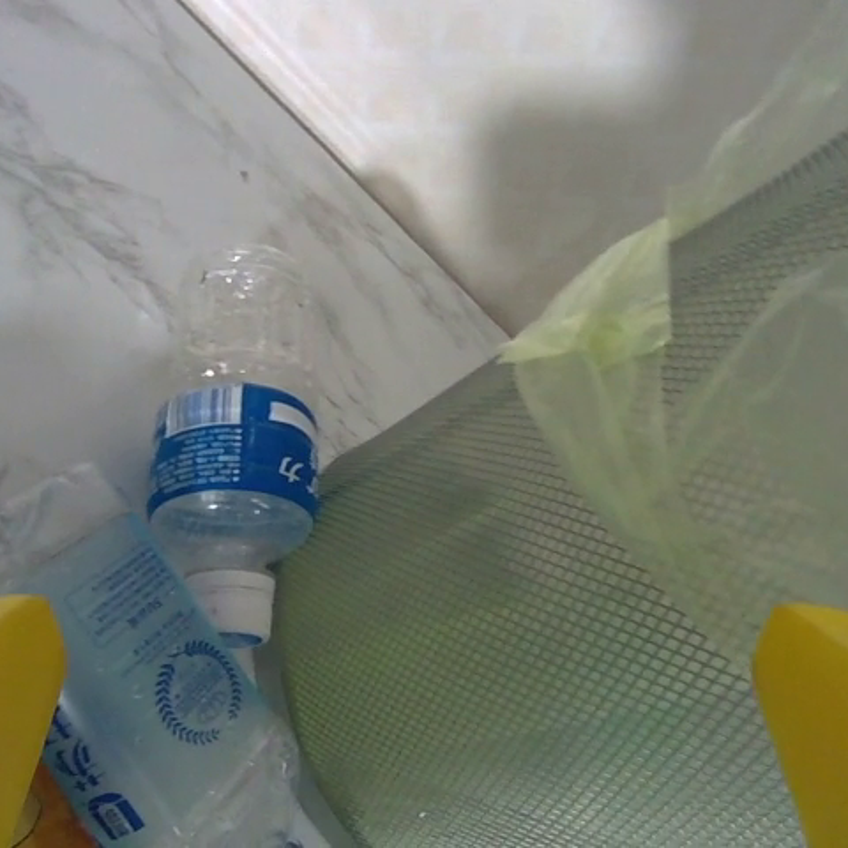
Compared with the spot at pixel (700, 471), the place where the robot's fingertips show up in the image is lower.
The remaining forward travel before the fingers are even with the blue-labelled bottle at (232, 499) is 0.125 m.
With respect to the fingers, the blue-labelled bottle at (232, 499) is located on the left.
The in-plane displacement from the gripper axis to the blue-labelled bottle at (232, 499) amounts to 0.061 m left and 0.069 m down.
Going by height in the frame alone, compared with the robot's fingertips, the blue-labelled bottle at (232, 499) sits higher.
